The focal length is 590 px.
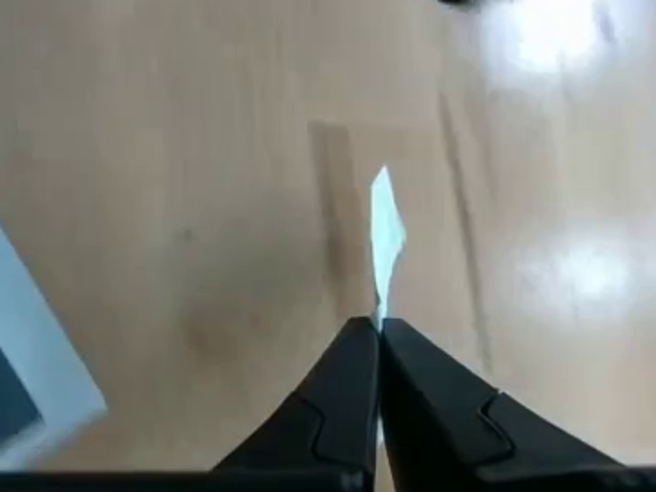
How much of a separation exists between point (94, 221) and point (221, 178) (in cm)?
2.9

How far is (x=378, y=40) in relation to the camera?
0.162m

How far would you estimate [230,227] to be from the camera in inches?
5.24

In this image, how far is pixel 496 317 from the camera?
0.542ft

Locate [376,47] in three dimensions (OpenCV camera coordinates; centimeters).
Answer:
(1.3, -5.4, 16.1)

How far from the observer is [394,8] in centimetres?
16.7

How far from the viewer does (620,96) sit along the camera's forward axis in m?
0.210

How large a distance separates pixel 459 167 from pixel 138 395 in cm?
10.5

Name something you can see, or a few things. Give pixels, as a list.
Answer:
- thin white packet (384, 239)

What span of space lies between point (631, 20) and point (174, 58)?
0.586 feet

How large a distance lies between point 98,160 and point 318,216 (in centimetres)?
5.1

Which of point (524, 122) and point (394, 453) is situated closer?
point (394, 453)

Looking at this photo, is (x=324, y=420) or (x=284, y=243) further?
(x=284, y=243)

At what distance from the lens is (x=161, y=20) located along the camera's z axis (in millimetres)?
134

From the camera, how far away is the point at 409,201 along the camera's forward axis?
15.8cm

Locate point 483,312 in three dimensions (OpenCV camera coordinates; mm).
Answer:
(43, 18, 163)

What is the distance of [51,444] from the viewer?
109 mm

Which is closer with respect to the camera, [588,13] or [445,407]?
[445,407]
